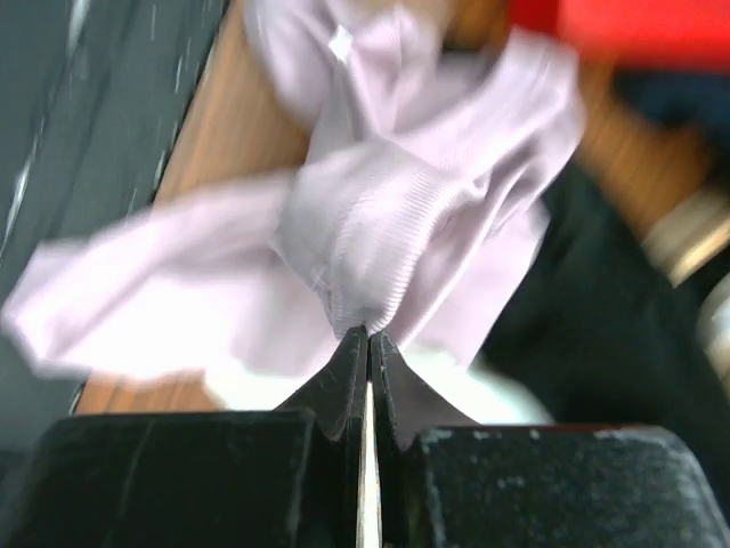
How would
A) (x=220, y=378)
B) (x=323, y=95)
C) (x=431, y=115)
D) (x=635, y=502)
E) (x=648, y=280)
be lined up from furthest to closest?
(x=648, y=280) → (x=220, y=378) → (x=323, y=95) → (x=431, y=115) → (x=635, y=502)

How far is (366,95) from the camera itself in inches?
8.22

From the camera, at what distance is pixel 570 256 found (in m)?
0.32

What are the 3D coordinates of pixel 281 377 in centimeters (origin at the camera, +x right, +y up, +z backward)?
(-6.0, -6.2, -29.0)

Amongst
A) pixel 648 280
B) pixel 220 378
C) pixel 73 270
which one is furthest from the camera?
pixel 648 280

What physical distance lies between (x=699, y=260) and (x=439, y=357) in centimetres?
24.7

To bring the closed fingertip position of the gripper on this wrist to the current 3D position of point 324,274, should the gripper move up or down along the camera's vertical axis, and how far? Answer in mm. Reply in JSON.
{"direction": "up", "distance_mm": 20}

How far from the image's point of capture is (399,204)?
155 mm

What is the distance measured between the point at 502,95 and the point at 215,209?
169 millimetres

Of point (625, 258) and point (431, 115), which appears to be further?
point (625, 258)

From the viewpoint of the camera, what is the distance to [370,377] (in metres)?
0.10

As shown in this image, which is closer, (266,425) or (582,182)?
(266,425)

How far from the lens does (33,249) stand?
24.9 cm

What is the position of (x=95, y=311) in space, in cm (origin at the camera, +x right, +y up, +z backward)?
(-16.2, -1.7, -25.8)

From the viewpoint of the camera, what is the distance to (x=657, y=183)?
15.04 inches

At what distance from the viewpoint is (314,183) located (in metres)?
0.17

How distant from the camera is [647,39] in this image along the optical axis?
270 millimetres

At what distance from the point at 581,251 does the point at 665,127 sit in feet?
0.49

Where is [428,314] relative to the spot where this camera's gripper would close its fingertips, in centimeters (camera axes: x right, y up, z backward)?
(2.3, 0.5, -2.7)

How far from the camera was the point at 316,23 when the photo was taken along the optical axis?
0.26 meters

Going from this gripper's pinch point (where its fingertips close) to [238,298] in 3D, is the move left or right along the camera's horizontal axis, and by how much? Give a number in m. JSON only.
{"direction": "left", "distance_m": 0.083}

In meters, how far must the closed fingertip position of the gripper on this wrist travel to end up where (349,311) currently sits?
0.01

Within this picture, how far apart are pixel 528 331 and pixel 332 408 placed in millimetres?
241

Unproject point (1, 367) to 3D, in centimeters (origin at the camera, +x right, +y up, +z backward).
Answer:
(-22.1, -5.1, -26.3)

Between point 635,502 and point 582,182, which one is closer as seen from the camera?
point 635,502

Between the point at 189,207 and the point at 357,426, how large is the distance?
22.8cm

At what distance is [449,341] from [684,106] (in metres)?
0.28
